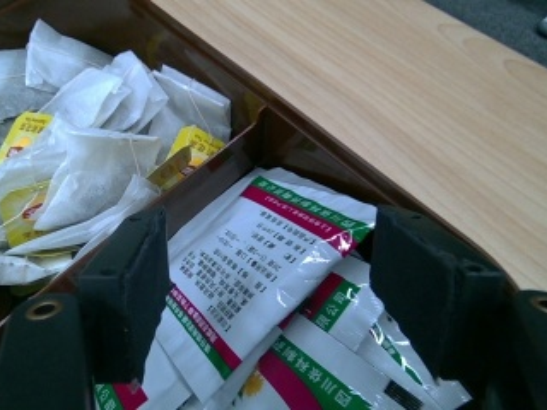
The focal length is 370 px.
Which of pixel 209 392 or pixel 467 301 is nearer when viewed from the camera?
pixel 467 301

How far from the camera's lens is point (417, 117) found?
0.739ft

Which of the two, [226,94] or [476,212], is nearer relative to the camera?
[226,94]

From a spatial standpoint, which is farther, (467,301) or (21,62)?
(21,62)

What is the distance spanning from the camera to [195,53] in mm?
157

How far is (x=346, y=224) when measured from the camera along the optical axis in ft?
0.409

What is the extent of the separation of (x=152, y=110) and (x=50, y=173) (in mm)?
49

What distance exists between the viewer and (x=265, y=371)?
11.7cm

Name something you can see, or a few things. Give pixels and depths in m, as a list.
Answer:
- white sachet [236,282]: 0.121 m

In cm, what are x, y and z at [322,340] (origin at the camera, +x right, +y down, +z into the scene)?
(1.5, 4.3, 12.0)

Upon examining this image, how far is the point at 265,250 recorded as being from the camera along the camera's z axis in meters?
0.126

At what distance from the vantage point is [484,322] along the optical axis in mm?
71

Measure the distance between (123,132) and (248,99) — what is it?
52mm

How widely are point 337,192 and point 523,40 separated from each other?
1.412 meters

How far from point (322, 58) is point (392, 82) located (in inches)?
1.81

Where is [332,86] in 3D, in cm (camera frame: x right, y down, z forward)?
(3.5, -7.3, 23.2)

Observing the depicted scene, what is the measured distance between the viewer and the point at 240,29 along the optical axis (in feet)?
0.816

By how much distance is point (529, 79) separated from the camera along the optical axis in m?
0.246
